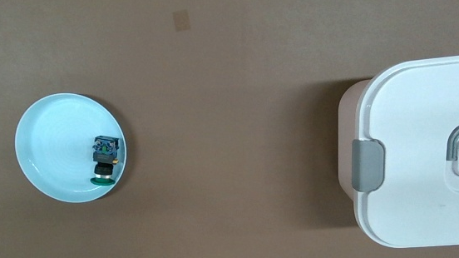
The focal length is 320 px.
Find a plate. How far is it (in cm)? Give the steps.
Position in the image: (57, 130)
Edges: (15, 148), (125, 148)
Apparent span = 125 − 15 = 110 px
Physical span ≈ 18.4 cm
Depth = focal length × physical span / apparent span = 320 × 18.4 / 110 = 53.5 cm
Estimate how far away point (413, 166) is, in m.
0.388
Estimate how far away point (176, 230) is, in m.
0.577
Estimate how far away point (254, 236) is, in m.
0.578
